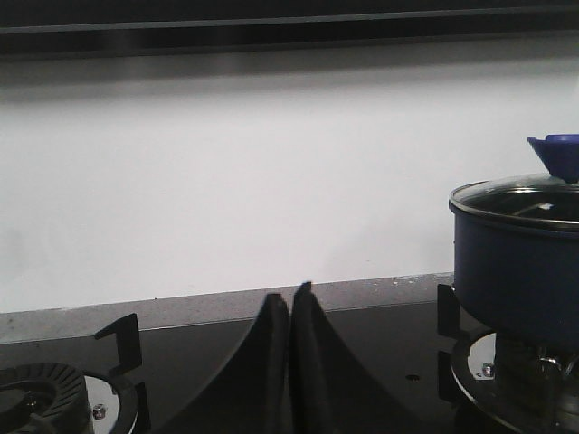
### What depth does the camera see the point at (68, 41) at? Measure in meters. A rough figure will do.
about 0.45 meters

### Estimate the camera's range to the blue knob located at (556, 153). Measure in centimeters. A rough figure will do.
about 31 centimeters

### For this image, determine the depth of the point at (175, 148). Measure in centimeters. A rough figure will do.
about 54 centimeters

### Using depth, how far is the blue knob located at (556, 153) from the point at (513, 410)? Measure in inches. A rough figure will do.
about 7 inches

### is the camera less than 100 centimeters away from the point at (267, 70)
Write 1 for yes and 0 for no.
1

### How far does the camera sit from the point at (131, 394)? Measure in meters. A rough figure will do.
about 0.36 meters

